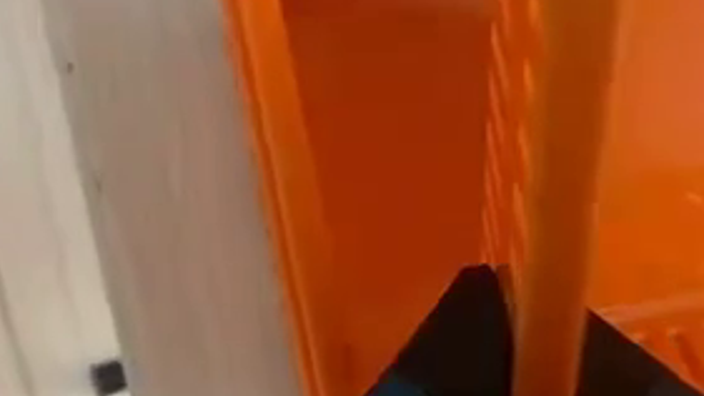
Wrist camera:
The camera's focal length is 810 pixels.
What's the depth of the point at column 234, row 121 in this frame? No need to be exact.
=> It's roughly 6 in from the lens.
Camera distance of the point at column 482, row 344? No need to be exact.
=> 3 in or so.
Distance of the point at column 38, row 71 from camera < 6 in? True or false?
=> False
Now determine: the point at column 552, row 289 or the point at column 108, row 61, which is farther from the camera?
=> The point at column 108, row 61.
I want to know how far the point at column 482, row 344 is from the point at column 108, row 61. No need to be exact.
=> Estimated: 4 in.
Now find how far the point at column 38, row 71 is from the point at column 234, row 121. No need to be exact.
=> ~6 in
